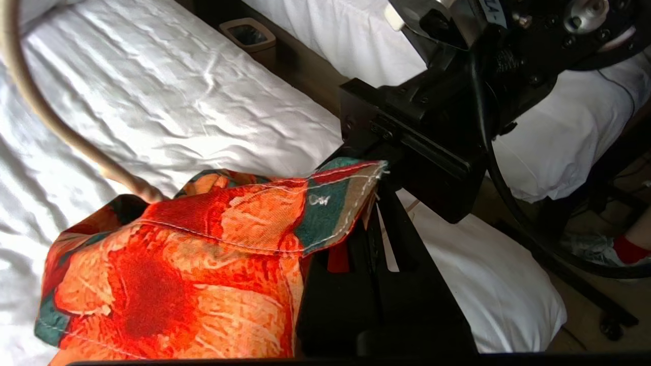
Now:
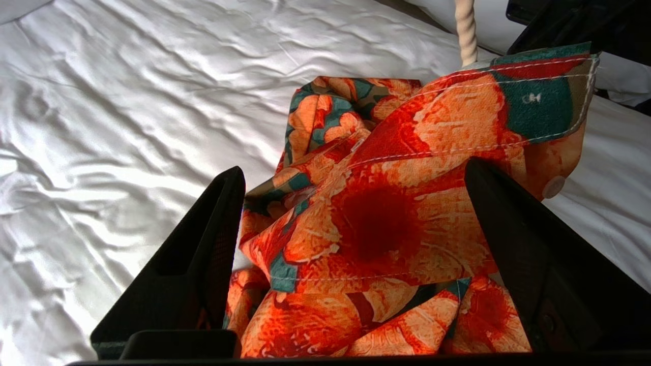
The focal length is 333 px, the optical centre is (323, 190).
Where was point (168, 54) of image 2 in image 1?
[95, 121]
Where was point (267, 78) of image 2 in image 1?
[185, 158]
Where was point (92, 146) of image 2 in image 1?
out of view
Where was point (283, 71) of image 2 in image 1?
[201, 154]
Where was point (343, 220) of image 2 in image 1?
moved
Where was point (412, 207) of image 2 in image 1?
moved
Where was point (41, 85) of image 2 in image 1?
out of view
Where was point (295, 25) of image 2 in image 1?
[222, 110]
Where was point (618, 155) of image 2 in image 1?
[467, 271]
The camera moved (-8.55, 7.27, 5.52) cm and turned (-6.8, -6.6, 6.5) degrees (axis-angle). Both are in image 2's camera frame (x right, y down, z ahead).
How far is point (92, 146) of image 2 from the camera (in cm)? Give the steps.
Same point in image 1: out of view, so can't triangulate
Estimated depth ≈ 42.7 cm
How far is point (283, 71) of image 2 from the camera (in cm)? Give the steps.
Same point in image 1: (201, 154)
Lens distortion: small
With the camera's turn undone = (201, 154) rotated by (6.8, 6.6, -6.5) degrees = (236, 127)
Parallax in y = 127 − 71 = 56 px
Pixels from centre = 127 − 190 = -63 px
Depth = (focal length × move down − pixels from centre × move ahead) / parallax = (333 × 7.27 − (-63) × 5.52) / 56 = (2420.91 − (-347.76)) / 56 = 2768.67 / 56 = 49.4 cm
